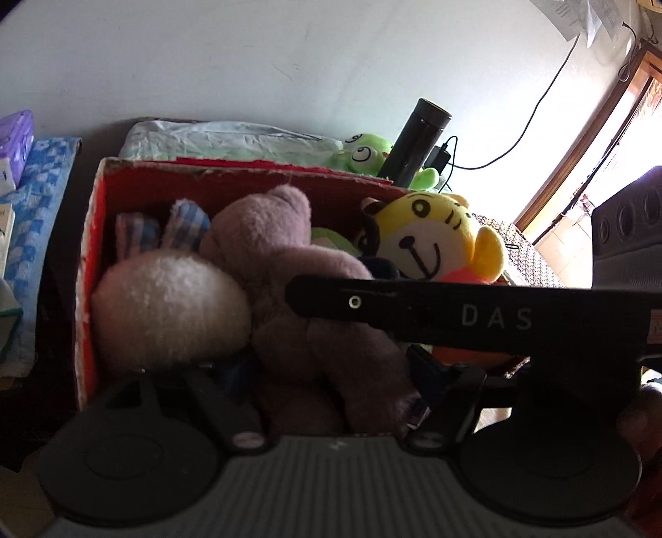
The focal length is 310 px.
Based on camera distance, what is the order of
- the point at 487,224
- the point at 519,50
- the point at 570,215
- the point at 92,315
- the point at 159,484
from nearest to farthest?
the point at 159,484
the point at 92,315
the point at 519,50
the point at 487,224
the point at 570,215

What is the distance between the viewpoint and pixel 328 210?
9.79 inches

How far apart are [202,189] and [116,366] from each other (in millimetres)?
122

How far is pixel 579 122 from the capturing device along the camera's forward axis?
0.969 m

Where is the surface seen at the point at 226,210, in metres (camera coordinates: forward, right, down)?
(0.144, -0.057, -0.032)

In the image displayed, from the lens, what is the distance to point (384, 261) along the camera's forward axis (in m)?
0.175

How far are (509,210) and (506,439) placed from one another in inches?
58.82

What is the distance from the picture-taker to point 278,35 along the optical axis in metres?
0.424

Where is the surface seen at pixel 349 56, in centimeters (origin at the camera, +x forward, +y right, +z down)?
(51.0, 1.7, -44.2)

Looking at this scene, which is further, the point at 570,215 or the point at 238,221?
the point at 570,215

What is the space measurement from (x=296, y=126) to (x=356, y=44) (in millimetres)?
219

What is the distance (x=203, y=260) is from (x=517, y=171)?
51.74 inches

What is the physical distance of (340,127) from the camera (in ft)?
2.122

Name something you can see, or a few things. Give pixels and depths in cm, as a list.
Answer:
- green frog plush (368, 151): 52.0 cm
- pink bear (290, 265): 13.0 cm
- yellow tiger (435, 240): 22.4 cm
- red cardboard box (89, 265): 9.5 cm
- cream bunny (166, 306): 10.2 cm
- black tumbler (414, 141): 43.9 cm

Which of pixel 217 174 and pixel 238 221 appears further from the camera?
pixel 217 174

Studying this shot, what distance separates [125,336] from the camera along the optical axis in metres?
0.094

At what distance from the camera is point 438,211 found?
231 millimetres

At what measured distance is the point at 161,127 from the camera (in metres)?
0.403
